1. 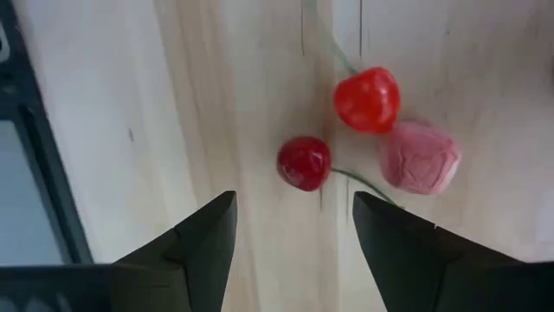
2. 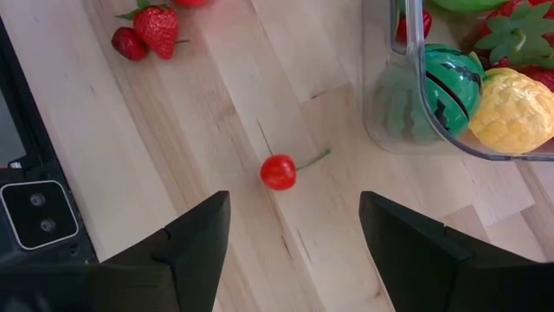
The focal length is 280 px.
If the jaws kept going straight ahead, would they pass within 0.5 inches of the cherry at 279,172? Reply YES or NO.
NO.
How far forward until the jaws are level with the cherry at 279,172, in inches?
3.3 inches.
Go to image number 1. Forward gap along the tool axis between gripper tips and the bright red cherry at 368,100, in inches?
0.3 inches.
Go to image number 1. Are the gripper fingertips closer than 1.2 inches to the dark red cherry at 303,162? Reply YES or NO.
YES.
